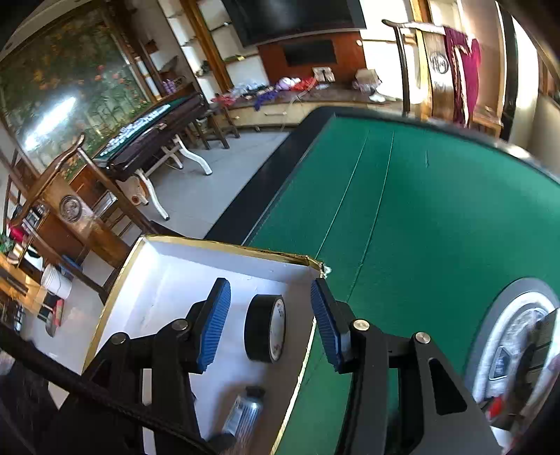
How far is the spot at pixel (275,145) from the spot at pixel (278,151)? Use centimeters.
150.3
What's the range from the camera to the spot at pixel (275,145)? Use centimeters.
175.6
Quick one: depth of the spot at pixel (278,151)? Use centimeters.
37.3
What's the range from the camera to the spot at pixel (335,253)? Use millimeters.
223
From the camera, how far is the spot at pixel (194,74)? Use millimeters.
1926
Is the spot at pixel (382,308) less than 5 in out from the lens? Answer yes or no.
no
